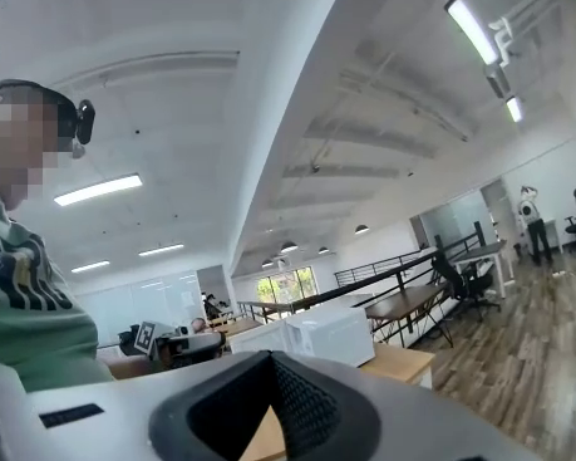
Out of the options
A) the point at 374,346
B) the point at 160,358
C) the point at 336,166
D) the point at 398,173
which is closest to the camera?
the point at 160,358

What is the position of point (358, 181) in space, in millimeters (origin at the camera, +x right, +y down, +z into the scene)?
(2219, -1582, 5922)

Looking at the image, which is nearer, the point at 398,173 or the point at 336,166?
the point at 336,166

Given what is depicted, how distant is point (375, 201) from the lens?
275.54 inches

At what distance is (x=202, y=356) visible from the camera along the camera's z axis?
0.28 metres

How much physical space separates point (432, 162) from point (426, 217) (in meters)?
1.96

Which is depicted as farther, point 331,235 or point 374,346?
point 331,235

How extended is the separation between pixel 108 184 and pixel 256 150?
71.02 inches

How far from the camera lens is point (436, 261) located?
2516 millimetres

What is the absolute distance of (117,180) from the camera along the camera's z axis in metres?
1.74

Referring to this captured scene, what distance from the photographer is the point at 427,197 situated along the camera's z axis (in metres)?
5.56

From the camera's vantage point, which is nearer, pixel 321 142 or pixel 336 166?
pixel 321 142

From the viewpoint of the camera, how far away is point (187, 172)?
337.6 cm

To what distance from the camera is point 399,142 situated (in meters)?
4.28

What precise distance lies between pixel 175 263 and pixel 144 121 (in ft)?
14.78

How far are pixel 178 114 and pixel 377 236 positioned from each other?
22.076 feet

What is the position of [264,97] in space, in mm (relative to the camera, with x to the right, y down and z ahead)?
(-166, -1031, 1345)

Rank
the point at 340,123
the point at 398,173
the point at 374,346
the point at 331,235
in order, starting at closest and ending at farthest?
1. the point at 374,346
2. the point at 340,123
3. the point at 398,173
4. the point at 331,235

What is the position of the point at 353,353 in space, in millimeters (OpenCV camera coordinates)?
(297, 525, 701)

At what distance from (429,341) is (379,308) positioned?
983mm

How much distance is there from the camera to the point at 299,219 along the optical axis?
22.032ft

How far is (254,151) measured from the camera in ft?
5.74

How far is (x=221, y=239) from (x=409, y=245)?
632.0cm
